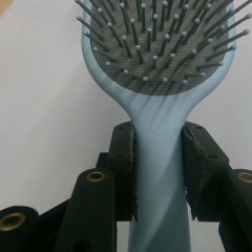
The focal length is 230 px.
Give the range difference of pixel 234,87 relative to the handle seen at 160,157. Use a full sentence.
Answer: Compared with the handle seen at 160,157, pixel 234,87 is farther from the lens by 0.127 meters.
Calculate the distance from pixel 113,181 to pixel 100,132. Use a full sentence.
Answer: Measured in 3D, the distance from pixel 113,181 to pixel 100,132 is 0.165 meters.
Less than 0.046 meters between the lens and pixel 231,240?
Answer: No.
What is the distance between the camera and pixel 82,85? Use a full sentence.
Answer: Seen from the camera, pixel 82,85 lies at a depth of 0.253 meters.
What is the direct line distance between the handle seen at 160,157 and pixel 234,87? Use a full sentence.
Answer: The handle seen at 160,157 and pixel 234,87 sit about 0.164 meters from each other.
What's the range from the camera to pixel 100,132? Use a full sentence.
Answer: From the lens, pixel 100,132 is about 0.231 meters away.
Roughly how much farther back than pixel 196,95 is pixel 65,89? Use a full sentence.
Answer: The depth offset of pixel 65,89 relative to pixel 196,95 is 0.168 meters.
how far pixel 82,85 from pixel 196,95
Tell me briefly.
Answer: Straight-line distance, pixel 82,85 to pixel 196,95: 0.184 meters.
